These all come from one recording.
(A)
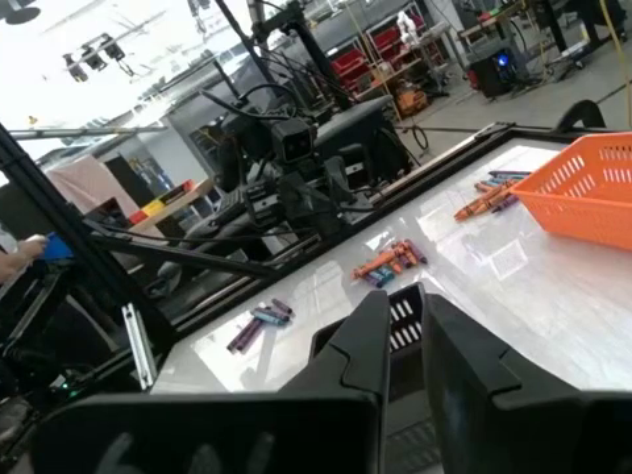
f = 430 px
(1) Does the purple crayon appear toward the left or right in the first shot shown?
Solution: right
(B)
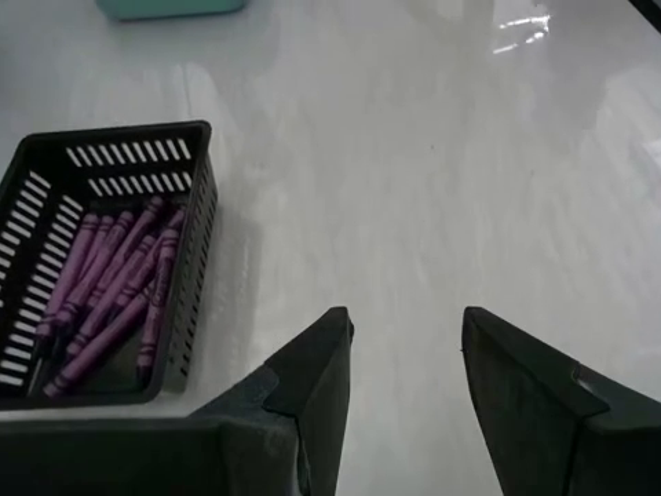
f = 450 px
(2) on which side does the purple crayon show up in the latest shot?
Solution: left
